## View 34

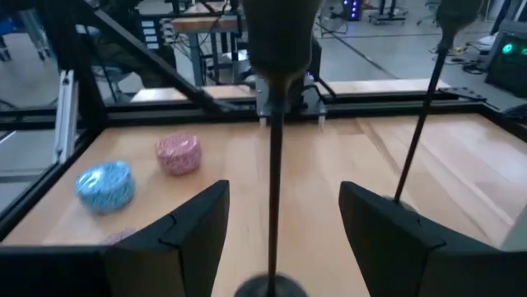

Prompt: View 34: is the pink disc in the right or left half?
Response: Left.

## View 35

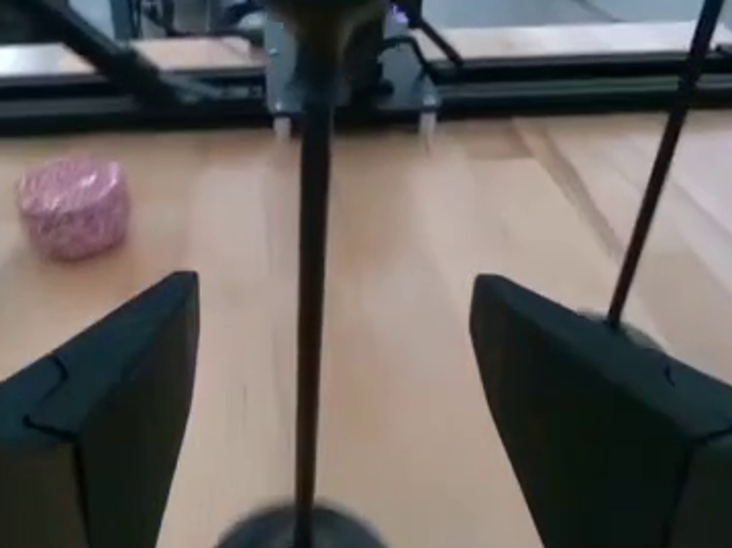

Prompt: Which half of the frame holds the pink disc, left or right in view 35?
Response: Left.

